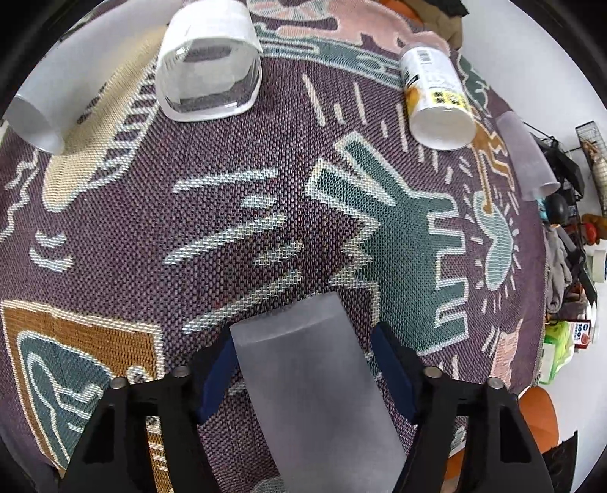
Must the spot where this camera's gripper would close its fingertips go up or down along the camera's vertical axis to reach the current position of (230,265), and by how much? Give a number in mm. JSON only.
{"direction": "up", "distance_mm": 34}

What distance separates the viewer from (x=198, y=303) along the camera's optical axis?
0.116m

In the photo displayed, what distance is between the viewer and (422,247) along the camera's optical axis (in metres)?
0.163

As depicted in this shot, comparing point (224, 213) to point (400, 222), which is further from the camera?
point (400, 222)

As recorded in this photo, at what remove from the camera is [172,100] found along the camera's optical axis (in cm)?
10.2

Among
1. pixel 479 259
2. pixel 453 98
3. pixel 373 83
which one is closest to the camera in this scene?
pixel 453 98

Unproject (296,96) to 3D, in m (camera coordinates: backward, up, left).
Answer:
(-0.143, 0.125, 0.007)

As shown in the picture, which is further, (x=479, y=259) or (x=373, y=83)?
(x=479, y=259)

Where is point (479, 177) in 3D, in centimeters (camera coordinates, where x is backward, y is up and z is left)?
(-20.5, 10.1, -20.5)

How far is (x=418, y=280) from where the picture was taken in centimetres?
16.0

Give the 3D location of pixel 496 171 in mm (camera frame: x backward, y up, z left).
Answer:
(-224, 127, -266)

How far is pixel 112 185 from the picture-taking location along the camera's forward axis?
102 millimetres

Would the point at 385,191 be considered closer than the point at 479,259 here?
Yes

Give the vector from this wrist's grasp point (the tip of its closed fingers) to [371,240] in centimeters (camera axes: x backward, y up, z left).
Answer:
(-1.9, 5.0, -4.4)

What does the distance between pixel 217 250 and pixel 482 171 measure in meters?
0.299

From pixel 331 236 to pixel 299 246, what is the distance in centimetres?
2.1

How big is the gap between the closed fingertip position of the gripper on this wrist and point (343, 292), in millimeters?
31

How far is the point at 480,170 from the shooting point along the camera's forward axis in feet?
0.681

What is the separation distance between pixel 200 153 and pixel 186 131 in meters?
0.022

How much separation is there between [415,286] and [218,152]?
0.163 meters

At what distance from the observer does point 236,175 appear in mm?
127

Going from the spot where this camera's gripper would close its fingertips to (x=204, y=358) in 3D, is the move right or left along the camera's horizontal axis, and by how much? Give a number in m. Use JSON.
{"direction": "left", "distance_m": 0.039}

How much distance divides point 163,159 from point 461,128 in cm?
22.4

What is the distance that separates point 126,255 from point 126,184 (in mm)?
44

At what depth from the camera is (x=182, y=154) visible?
0.385ft

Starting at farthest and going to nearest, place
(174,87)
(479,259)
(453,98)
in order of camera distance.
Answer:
(479,259) → (453,98) → (174,87)

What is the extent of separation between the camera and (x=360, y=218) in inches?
5.85
